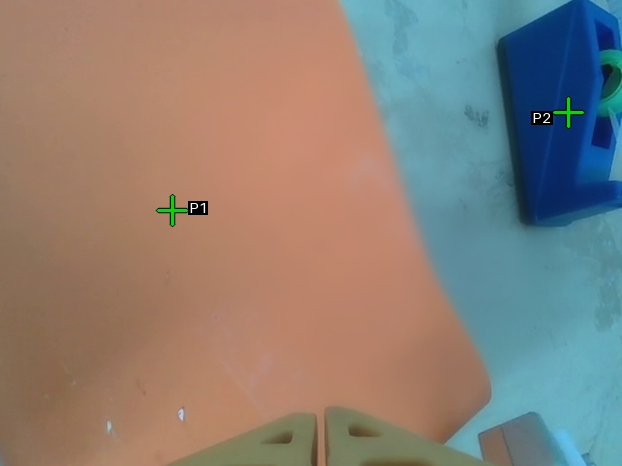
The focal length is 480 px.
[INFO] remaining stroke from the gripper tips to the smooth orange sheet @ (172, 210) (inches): 4.5
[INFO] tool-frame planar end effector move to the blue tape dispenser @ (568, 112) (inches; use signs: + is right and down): [7.0, -0.6]
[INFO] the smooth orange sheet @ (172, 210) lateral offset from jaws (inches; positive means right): -2.4
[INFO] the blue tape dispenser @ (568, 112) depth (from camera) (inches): 13.2
